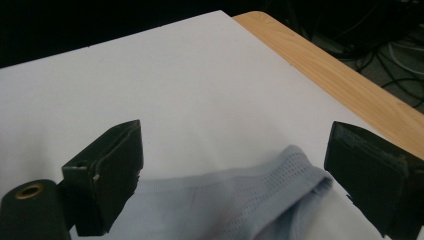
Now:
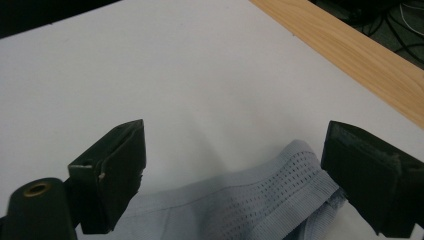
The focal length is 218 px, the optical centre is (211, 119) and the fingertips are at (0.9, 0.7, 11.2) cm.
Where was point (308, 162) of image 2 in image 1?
[301, 160]
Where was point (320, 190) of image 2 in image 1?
[309, 180]
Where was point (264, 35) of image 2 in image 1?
[266, 64]
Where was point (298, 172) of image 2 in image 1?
[293, 167]
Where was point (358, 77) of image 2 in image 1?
[344, 102]
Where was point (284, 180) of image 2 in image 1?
[282, 173]
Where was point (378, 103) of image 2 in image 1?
[359, 122]
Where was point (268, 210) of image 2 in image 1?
[266, 197]
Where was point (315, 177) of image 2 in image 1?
[306, 171]
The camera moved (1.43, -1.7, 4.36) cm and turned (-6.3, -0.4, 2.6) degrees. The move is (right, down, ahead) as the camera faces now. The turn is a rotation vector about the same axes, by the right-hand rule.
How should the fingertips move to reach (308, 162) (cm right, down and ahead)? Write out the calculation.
Match in image 1: (301, 160)
Lens distortion: small
Corrected for the turn = (301, 160) rotated by (6.3, 0.4, -2.6) degrees = (303, 132)
Disparity in y = 132 − 162 = -30 px
Pixels from centre = 132 − 119 = 13 px
Depth = (focal length × move down − pixels from centre × move ahead) / disparity = (218 × (-1.7) − 13 × 4.36) / (-30) = (-370.6 − 56.68) / (-30) = -427.28 / (-30) = 14.2 cm
Right of the camera = (x − centre x) × depth / focal length = (308 − 211) × 14.2 / 218 = 6.3 cm
Down from the camera = (y − centre y) × depth / focal length = (162 − 119) × 14.2 / 218 = 2.8 cm
Offset = (right, down, depth) − fingertips = (6.3, 2.8, 14.2) − (0.9, 0.7, 11.2) = (5.4, 2.1, 3.0) cm
Between the fingers? no
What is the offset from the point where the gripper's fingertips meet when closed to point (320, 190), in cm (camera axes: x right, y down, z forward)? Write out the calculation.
Match in image 1: (309, 180)
Lens distortion: small
Corrected for the turn = (309, 180) rotated by (6.3, 0.4, -2.6) degrees = (311, 151)
Disparity in y = 151 − 190 = -39 px
Pixels from centre = 151 − 119 = 32 px
Depth = (focal length × move down − pixels from centre × move ahead) / disparity = (218 × (-1.7) − 32 × 4.36) / (-39) = (-370.6 − 139.52) / (-39) = -510.12 / (-39) = 13.1 cm
Right of the camera = (x − centre x) × depth / focal length = (320 − 211) × 13.1 / 218 = 6.5 cm
Down from the camera = (y − centre y) × depth / focal length = (190 − 119) × 13.1 / 218 = 4.3 cm
Offset = (right, down, depth) − fingertips = (6.5, 4.3, 13.1) − (0.9, 0.7, 11.2) = (5.6, 3.6, 1.9) cm
Between the fingers? no
